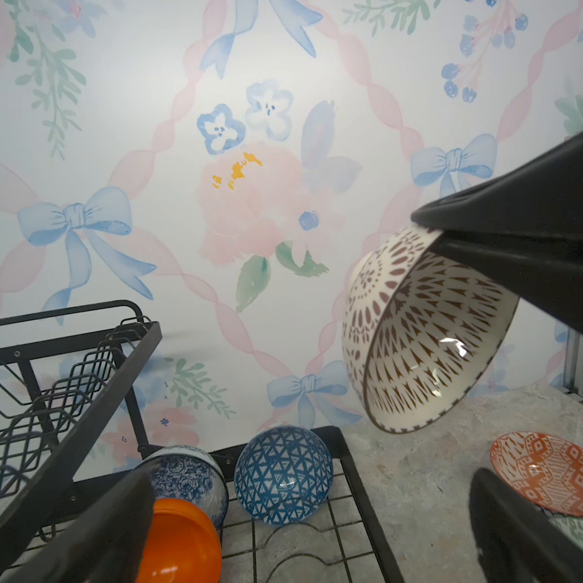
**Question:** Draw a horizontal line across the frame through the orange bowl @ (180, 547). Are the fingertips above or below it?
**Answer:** above

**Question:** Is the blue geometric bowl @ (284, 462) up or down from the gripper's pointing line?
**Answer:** down

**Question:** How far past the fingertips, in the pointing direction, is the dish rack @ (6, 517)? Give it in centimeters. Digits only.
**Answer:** 2.3

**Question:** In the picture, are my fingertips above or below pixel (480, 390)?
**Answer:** below

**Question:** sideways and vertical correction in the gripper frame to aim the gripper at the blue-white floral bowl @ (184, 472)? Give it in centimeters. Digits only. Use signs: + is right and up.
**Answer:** -15.6, -27.7

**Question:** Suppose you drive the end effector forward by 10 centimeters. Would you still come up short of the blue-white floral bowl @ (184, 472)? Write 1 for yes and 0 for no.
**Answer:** 1

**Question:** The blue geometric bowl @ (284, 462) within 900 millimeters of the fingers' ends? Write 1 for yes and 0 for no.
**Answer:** 1

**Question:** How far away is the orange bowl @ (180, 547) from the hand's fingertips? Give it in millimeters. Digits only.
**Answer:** 323

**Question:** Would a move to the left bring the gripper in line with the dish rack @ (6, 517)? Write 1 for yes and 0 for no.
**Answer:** 1

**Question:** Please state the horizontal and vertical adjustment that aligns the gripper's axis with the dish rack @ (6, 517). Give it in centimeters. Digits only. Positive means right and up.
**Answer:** -12.5, -4.7

